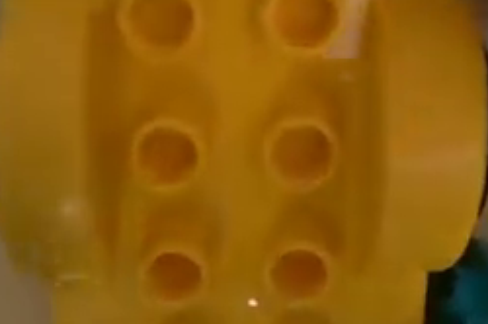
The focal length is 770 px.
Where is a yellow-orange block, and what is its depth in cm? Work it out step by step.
Position in the image: (237, 131)
Edge pixels: (19, 262), (460, 253)
Size in pixels = √((460 - 19)² + (262 - 253)²) = 441 px
Actual size ≈ 5.1 cm
Depth = focal length × actual size / size in pixels = 770 × 5.1 / 441 = 8.9 cm
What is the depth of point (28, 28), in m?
0.081
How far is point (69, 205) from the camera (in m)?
0.082
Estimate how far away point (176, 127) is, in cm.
8.3
